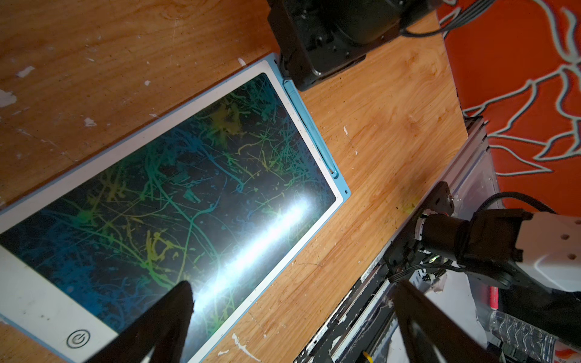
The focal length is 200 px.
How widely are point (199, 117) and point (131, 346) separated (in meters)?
0.165

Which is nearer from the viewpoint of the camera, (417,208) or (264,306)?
(264,306)

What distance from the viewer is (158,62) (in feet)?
0.569

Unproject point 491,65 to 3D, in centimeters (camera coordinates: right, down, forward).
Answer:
(40.0, -20.8, 40.6)

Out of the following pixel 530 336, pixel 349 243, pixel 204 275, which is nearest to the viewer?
pixel 204 275

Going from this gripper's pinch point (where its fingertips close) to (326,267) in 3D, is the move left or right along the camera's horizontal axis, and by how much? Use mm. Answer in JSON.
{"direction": "right", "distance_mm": 45}

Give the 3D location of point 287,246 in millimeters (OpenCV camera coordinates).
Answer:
(-5, 76, 238)

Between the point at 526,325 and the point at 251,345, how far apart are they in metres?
0.671

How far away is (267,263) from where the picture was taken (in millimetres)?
227

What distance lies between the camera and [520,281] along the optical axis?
243 millimetres

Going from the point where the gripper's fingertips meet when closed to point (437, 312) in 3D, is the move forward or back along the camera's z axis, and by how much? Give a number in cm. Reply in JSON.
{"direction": "back", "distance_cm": 2.3}

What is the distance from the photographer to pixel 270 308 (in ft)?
0.766

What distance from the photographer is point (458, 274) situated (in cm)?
44.1

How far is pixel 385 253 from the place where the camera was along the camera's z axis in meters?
0.329

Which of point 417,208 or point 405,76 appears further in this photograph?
point 417,208

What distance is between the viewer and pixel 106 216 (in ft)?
0.523

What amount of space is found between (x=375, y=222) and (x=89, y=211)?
324 mm

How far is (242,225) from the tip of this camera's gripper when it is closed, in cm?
12.8

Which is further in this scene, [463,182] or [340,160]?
[463,182]

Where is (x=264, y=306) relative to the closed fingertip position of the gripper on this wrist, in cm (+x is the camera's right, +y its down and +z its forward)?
(-3.2, 8.6, 13.4)

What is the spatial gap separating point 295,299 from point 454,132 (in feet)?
1.388

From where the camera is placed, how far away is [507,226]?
25.6 centimetres

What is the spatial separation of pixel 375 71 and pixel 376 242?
239 mm

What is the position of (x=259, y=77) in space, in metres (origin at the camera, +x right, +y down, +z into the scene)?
(-0.035, -0.098, 0.214)

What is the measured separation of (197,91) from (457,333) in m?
0.223

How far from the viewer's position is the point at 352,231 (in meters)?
0.289

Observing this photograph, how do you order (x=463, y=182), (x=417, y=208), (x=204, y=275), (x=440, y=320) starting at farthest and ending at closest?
(x=463, y=182) → (x=417, y=208) → (x=204, y=275) → (x=440, y=320)
